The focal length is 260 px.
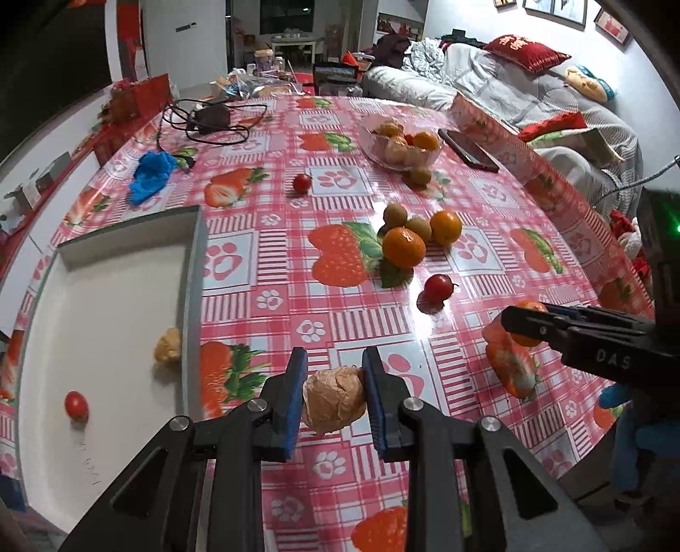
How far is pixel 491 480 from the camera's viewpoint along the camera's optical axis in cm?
4.3

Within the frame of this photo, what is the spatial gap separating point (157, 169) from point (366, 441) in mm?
404

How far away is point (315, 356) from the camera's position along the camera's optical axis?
0.174m

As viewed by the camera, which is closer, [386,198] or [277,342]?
[277,342]

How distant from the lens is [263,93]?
69.8 cm

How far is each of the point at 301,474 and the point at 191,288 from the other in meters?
0.144

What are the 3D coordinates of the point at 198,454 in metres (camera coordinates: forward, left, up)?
(0.061, 0.042, -0.051)

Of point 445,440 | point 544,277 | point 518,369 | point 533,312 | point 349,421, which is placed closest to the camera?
point 445,440

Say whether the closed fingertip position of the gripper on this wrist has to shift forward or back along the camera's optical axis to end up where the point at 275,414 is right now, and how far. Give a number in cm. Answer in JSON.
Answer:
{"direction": "back", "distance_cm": 5.5}

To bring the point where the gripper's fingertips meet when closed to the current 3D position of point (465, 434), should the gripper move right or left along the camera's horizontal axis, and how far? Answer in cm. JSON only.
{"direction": "right", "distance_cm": 4.1}

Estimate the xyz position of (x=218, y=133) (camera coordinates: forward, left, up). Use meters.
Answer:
(0.391, 0.216, 0.293)

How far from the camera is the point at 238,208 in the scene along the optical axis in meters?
0.258

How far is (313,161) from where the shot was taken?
0.322m

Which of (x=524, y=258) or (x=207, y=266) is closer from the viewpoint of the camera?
(x=207, y=266)

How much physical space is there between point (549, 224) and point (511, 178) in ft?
0.405

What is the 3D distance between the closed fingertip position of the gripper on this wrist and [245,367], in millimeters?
71

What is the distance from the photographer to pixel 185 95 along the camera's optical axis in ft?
8.248

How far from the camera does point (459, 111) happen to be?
0.522m

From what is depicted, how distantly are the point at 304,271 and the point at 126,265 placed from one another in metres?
0.184

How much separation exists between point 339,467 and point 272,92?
3.268 ft

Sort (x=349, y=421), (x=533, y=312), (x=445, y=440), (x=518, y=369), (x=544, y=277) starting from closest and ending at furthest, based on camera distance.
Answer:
(x=445, y=440) → (x=349, y=421) → (x=533, y=312) → (x=518, y=369) → (x=544, y=277)

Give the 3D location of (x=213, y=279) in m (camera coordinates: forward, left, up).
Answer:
(0.205, 0.102, 0.008)

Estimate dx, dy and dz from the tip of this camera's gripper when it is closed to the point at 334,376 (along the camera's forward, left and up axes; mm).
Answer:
(-27, -1, -1)

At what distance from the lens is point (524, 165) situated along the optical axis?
371 mm

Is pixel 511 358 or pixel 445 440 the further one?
pixel 511 358

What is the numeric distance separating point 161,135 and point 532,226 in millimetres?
710

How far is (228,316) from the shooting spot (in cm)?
18.6
